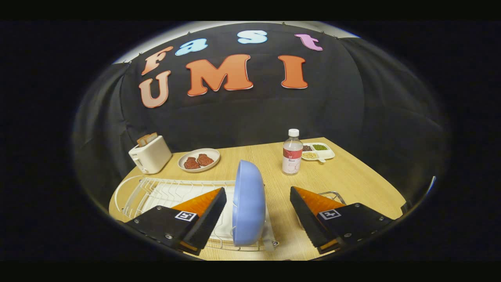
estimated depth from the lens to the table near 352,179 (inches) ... 13
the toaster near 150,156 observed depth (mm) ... 439
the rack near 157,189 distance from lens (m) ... 0.35
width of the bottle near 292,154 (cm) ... 6
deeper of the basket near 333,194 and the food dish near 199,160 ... food dish
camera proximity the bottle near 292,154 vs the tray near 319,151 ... bottle
